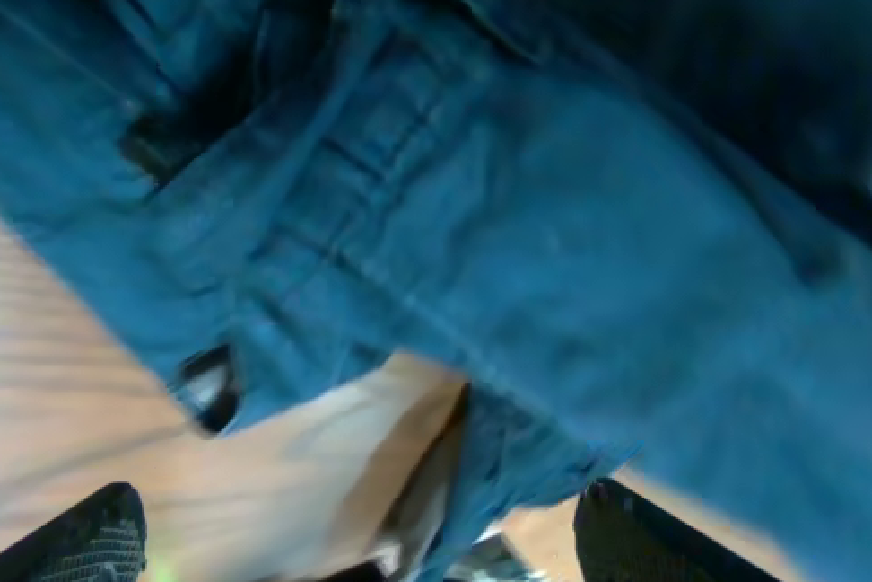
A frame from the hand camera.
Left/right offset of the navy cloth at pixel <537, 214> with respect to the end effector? Something like 4 cm right.
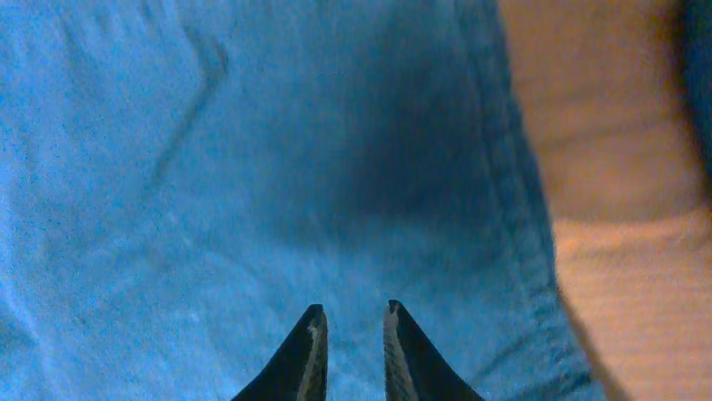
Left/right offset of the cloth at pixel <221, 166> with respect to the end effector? Something like 6 cm left.
